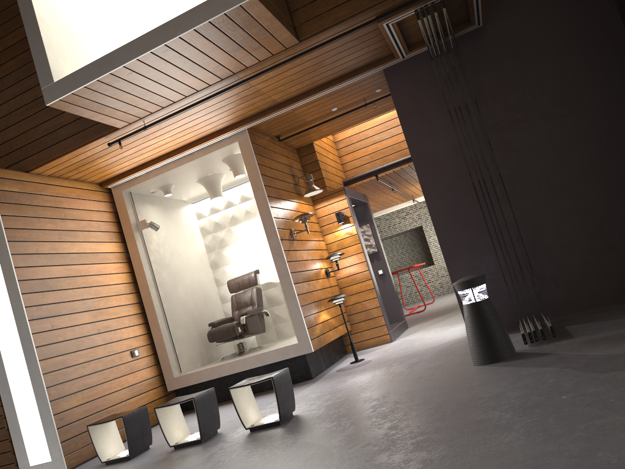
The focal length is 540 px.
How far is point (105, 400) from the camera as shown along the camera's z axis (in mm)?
5798

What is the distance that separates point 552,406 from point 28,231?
5095 millimetres

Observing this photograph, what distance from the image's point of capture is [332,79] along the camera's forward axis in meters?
5.75

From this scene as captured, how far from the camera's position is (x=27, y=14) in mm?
4523

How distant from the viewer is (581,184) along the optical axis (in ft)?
17.4

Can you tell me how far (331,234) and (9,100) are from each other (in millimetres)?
4278

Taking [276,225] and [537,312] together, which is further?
[276,225]

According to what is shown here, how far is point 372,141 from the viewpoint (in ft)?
29.5

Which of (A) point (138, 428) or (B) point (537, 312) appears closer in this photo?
(A) point (138, 428)

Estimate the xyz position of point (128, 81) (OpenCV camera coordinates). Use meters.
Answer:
(-1.54, -1.50, 4.52)

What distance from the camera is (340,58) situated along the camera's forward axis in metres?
5.31

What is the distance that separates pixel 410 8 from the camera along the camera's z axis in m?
4.59

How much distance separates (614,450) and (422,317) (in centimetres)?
799

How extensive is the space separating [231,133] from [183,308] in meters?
2.53

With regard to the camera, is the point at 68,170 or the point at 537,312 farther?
the point at 68,170

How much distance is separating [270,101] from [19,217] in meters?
2.85

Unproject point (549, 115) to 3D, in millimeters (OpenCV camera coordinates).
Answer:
(2358, -1453, 5389)

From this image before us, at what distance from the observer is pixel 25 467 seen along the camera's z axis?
207 inches

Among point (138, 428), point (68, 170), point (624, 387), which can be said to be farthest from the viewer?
point (68, 170)

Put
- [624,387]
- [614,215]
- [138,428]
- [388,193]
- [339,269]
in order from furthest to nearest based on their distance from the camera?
[388,193]
[339,269]
[614,215]
[138,428]
[624,387]

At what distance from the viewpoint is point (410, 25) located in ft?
16.6

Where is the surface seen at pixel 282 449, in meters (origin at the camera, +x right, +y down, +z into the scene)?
(-0.20, 1.23, 3.55)

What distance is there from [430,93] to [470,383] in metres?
3.31
